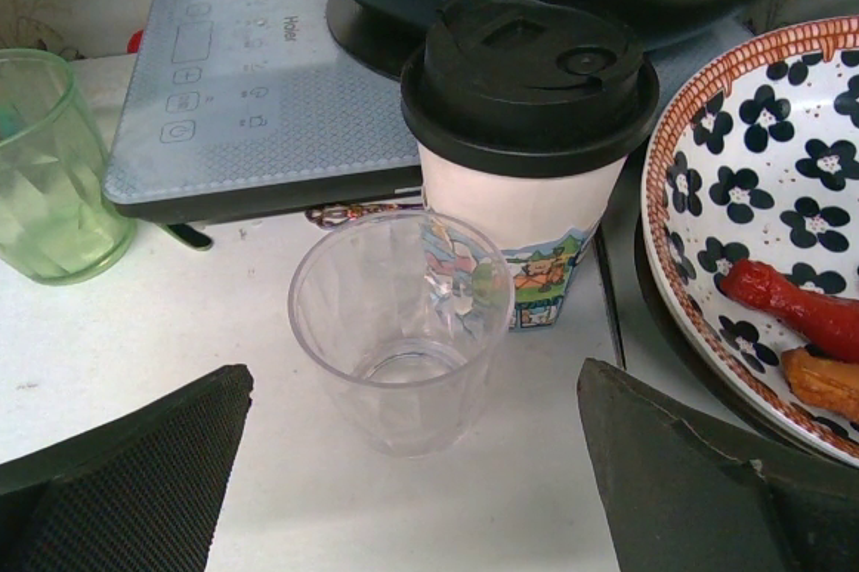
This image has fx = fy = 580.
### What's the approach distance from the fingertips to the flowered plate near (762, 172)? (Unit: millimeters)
About 129 millimeters.

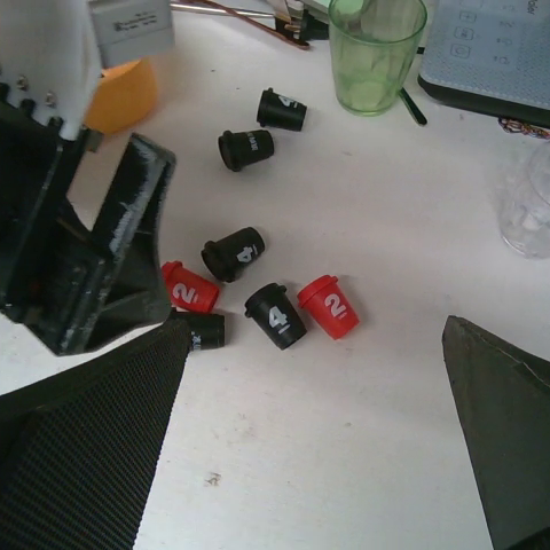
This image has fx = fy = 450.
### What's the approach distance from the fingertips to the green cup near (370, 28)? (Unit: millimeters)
About 369 millimeters.

